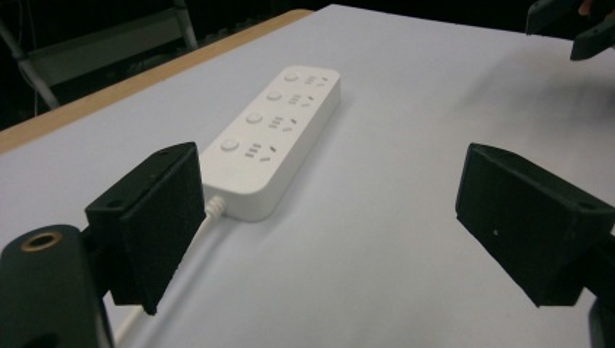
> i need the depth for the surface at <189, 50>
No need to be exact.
75 inches.
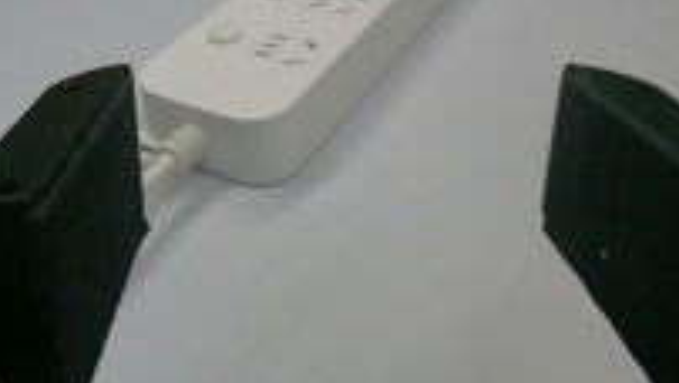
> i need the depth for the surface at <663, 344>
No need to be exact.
3 inches.
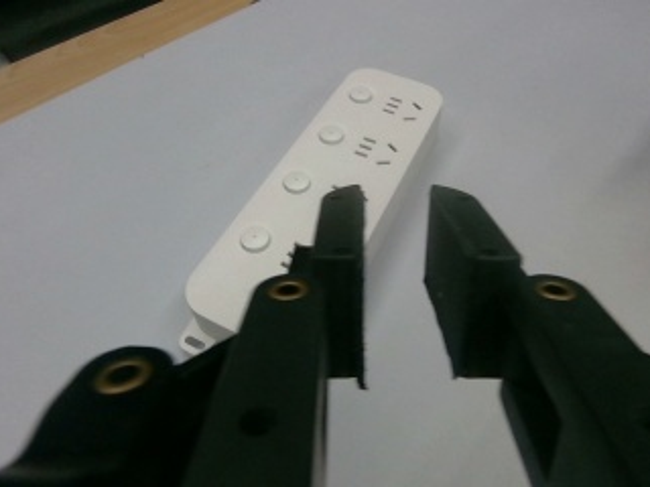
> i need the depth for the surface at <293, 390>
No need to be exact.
2 inches.
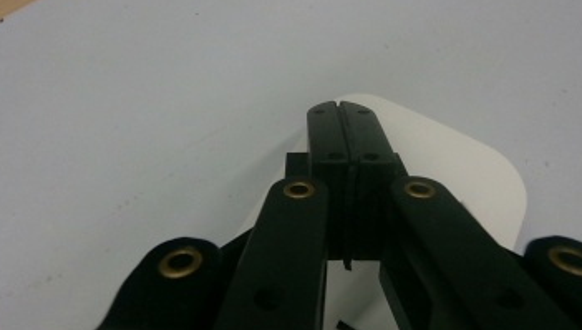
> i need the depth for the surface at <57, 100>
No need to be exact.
7 inches.
